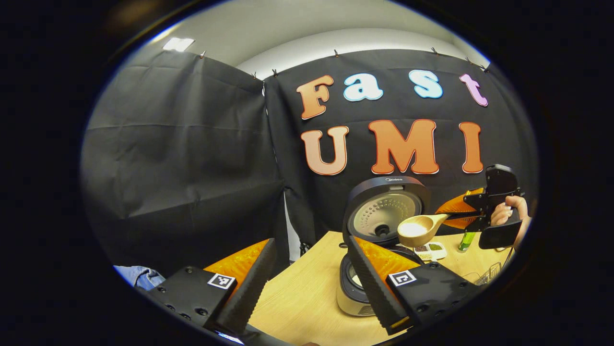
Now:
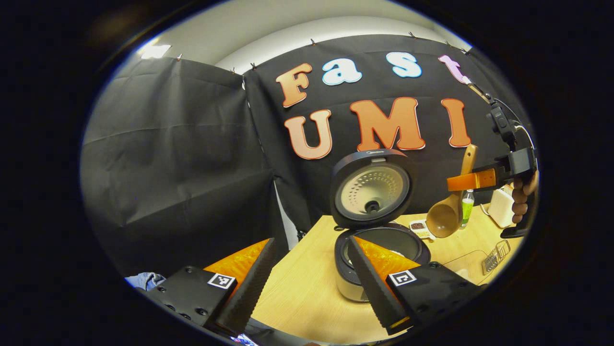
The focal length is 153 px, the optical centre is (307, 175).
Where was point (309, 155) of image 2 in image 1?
[323, 171]
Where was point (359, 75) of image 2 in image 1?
[380, 92]
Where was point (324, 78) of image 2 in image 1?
[346, 92]
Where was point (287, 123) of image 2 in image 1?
[303, 135]
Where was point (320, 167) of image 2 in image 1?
[332, 184]
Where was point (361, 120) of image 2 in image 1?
[378, 140]
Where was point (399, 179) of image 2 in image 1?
[412, 206]
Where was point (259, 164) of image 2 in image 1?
[271, 173]
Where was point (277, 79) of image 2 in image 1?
[298, 89]
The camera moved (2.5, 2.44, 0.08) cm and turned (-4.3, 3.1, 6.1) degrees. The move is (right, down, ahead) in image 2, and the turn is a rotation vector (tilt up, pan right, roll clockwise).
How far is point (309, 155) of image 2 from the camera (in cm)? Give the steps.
Match in image 1: (323, 171)
Lens distortion: small
Without the rotation = (323, 171) rotated by (4.3, -3.1, -6.1) degrees = (314, 158)
Disparity in x = 314 - 309 = 5 px, too small to triangulate
Estimated depth ≈ 93.9 cm
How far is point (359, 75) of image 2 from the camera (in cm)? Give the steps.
Match in image 1: (380, 92)
Lens distortion: too large to triangulate
Estimated depth ≈ 65.3 cm
